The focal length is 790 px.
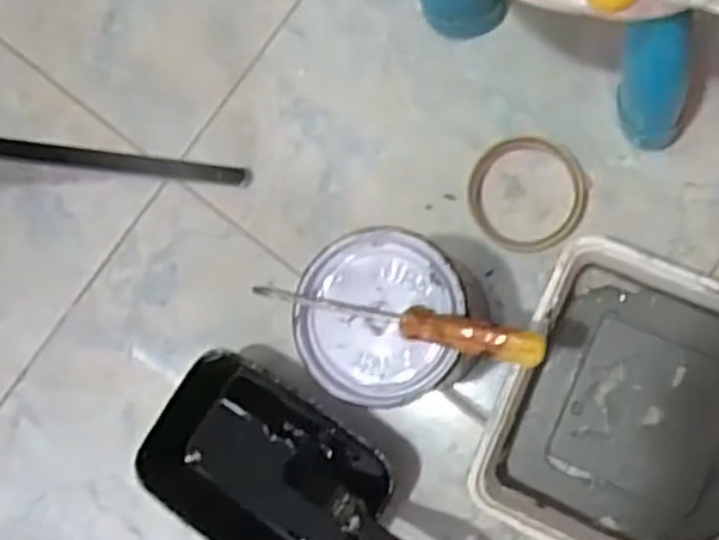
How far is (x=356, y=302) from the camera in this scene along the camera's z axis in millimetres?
486

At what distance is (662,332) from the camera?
1.806ft

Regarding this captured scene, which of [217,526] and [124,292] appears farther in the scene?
[124,292]

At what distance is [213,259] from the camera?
2.136 ft

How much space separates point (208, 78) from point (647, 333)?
403 mm

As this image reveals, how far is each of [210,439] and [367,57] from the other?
335 mm

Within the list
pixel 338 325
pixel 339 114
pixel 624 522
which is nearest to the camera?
pixel 338 325

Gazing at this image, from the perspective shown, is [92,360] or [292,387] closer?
[292,387]

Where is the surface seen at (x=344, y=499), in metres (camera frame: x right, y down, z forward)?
(-0.009, 0.162, 0.560)

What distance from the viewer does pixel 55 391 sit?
66.7 cm

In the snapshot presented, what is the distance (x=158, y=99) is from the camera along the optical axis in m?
0.676

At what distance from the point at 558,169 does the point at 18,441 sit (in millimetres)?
484

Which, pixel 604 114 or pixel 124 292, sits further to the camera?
pixel 124 292

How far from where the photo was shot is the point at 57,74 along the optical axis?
0.693 metres

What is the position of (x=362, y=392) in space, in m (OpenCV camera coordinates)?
(0.003, 0.075, 0.484)

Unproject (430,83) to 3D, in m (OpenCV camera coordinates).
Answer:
(0.057, -0.147, 0.614)

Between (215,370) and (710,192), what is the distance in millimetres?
391

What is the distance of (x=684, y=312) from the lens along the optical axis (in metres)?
0.548

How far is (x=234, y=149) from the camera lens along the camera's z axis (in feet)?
2.129

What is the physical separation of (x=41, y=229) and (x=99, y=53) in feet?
0.511

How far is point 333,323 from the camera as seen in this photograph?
0.486 meters

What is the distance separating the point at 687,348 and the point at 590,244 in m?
0.118

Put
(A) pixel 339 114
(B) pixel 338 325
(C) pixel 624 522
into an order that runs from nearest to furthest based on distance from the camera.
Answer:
(B) pixel 338 325, (C) pixel 624 522, (A) pixel 339 114
